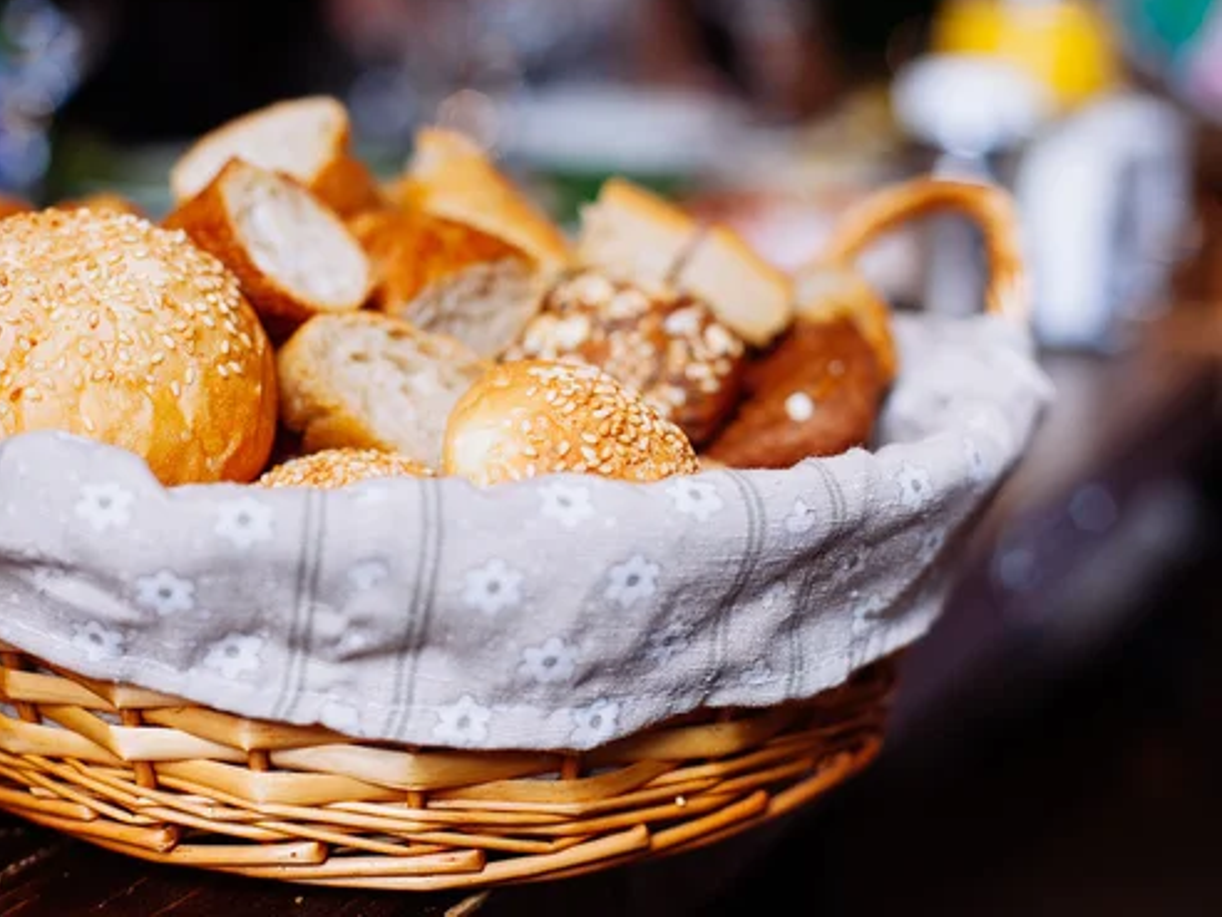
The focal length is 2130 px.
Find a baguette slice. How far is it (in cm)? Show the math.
Location: (684, 259)
Opposite edges: (584, 209), (791, 316)
Size in pixels = √((791 - 584)² + (316 - 209)²) = 233 px
Physical size ≈ 7.4 cm
Distance = focal length × physical size / size in pixels = 2130 × 7.4 / 233 = 67.6 cm
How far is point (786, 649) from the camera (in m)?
0.520
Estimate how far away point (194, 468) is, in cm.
53.2
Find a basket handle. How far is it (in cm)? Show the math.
Location: (942, 202)
Opposite edges: (850, 209), (1024, 262)
Size in pixels = √((1024 - 850)² + (262 - 209)²) = 182 px
Physical size ≈ 5.7 cm
Distance = focal length × physical size / size in pixels = 2130 × 5.7 / 182 = 66.7 cm
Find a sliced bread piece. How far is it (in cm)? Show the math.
Location: (373, 383)
Opposite edges: (281, 378), (465, 391)
Size in pixels = √((465 - 281)² + (391 - 378)²) = 184 px
Physical size ≈ 5.1 cm
Distance = focal length × physical size / size in pixels = 2130 × 5.1 / 184 = 59.0 cm
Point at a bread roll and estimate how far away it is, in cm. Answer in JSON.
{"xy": [98, 344], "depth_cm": 52.3}
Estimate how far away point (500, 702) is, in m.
0.491
